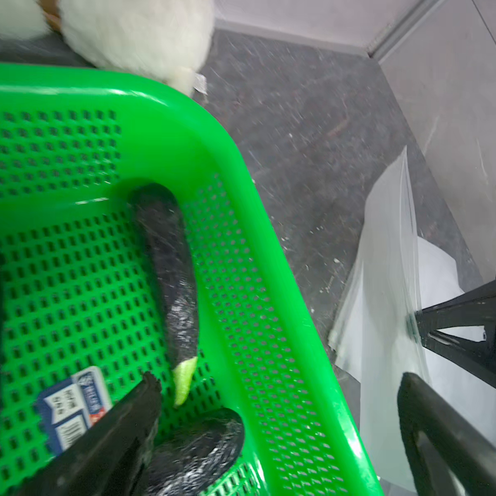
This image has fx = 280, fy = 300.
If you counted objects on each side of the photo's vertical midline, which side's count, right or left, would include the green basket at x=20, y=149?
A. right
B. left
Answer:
B
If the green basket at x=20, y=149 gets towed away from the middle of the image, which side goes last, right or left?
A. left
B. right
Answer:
B
